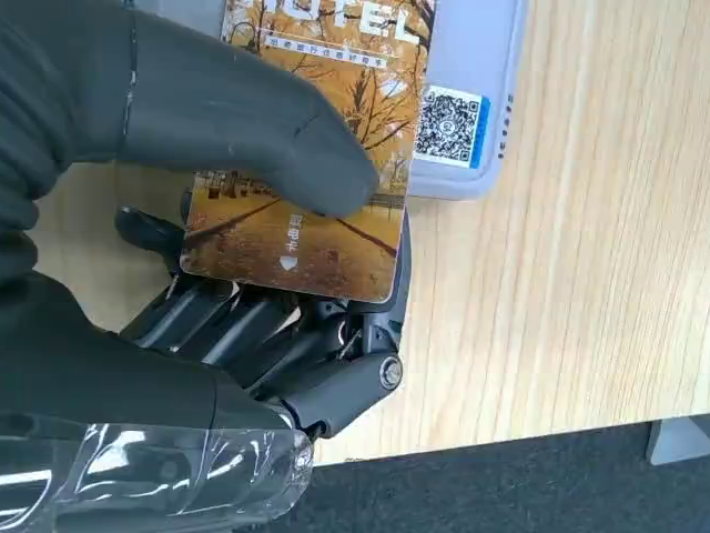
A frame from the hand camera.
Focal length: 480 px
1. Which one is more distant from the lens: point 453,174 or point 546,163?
point 546,163
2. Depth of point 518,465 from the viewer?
121.4 cm or so.
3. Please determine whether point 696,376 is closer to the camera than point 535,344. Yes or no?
No.
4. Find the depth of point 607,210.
Roughly 20.7 cm from the viewpoint.
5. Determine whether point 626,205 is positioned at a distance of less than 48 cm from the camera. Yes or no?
Yes.
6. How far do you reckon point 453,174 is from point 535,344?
~9.9 cm
